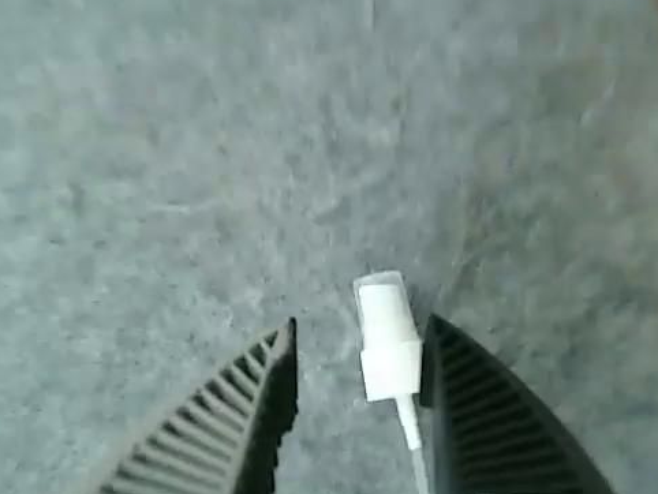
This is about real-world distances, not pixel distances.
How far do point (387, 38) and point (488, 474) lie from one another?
18.7 cm

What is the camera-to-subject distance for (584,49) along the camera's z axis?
222 millimetres

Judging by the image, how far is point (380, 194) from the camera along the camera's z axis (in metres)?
0.225

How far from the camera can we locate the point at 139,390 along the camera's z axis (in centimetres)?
22.8

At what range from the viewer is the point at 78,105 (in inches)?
9.93

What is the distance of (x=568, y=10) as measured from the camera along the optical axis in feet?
0.741

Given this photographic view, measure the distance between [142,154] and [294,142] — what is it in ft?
0.196

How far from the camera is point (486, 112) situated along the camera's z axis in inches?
8.82

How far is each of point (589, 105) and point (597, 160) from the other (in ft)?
0.068

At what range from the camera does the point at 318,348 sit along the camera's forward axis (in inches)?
8.64

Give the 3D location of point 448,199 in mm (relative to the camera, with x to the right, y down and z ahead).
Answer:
(43, -17, 221)

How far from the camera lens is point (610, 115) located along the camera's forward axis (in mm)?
217

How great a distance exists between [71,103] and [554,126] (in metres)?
0.188

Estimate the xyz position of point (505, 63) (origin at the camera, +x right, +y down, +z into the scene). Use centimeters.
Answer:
(6.6, -6.8, 22.6)

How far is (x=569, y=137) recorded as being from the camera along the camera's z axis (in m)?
0.218

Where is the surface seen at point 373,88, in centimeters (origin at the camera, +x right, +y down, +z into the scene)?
(1.7, -6.0, 23.3)

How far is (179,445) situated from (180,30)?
19.8 cm

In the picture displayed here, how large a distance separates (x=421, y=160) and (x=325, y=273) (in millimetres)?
55
